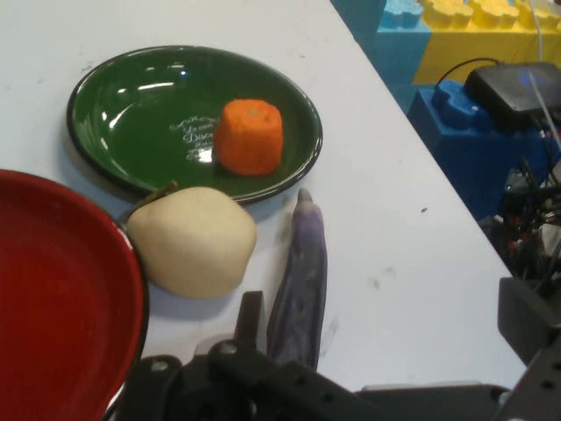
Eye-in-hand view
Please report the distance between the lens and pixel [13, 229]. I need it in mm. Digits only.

383

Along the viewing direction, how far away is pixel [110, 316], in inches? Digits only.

13.8

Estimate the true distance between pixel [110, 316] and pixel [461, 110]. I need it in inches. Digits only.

33.7

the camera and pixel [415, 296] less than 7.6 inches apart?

No

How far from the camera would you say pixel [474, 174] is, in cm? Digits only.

111.8

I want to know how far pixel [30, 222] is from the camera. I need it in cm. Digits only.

38.5

